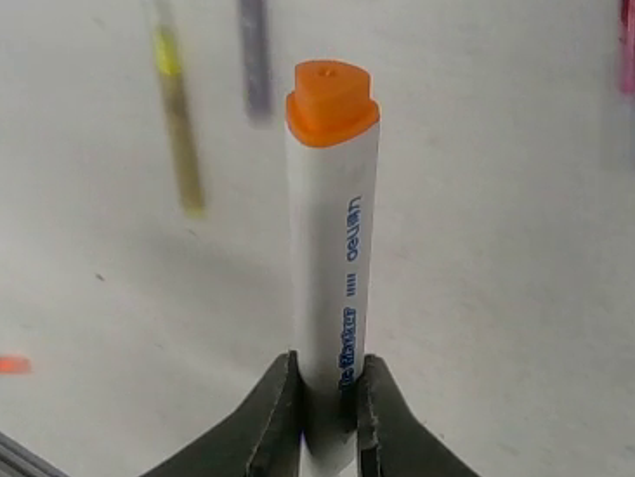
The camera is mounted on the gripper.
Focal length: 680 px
Estimate depth: pixel (595, 2).
(a) 18.5 centimeters (b) 26.4 centimeters
Answer: (b)
At what distance from the camera does pixel (332, 176) appear?
(a) 42.5 centimeters (b) 10.9 centimeters (c) 21.5 centimeters
Answer: (b)
Is pixel (431, 99) more remote from the camera than pixel (98, 217)?
(a) Yes (b) No
Answer: (b)
Quick one: depth of pixel (47, 410)?
(a) 99.1 centimeters (b) 59.2 centimeters
Answer: (b)
what is distance of pixel (432, 418) to the camera
(a) 35.3 centimeters (b) 53.2 centimeters
Answer: (a)
Estimate depth: pixel (80, 463).
(a) 508.2 centimeters (b) 119.7 centimeters (c) 58.1 centimeters (d) 246.7 centimeters
Answer: (c)
Measure pixel (98, 217) to pixel (595, 2), straight line.
(a) 34.7 centimeters (b) 18.2 centimeters
Answer: (a)
